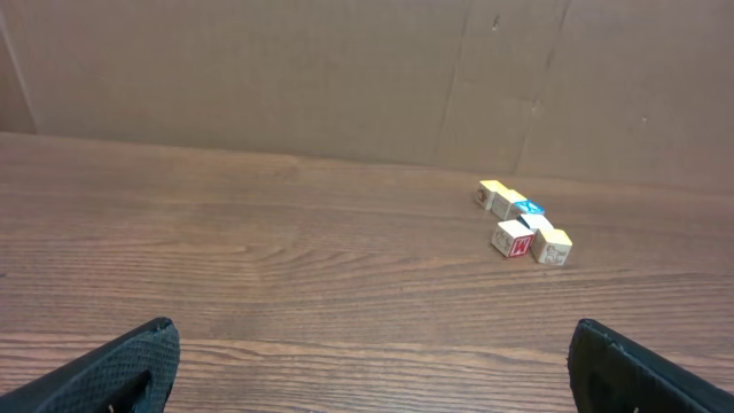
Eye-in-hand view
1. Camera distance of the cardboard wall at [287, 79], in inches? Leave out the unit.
22.1
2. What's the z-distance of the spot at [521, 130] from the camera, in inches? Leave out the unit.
24.1
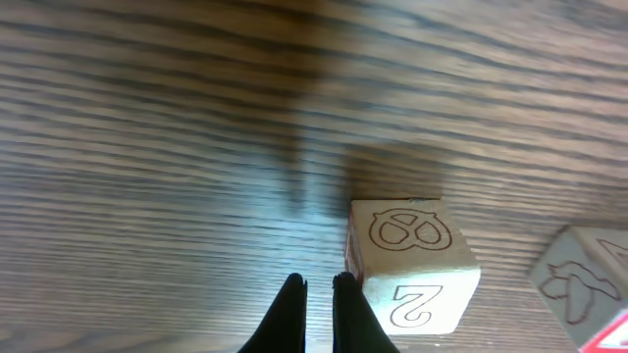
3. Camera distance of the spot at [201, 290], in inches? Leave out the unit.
5.1
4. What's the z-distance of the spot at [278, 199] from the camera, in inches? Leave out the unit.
4.0
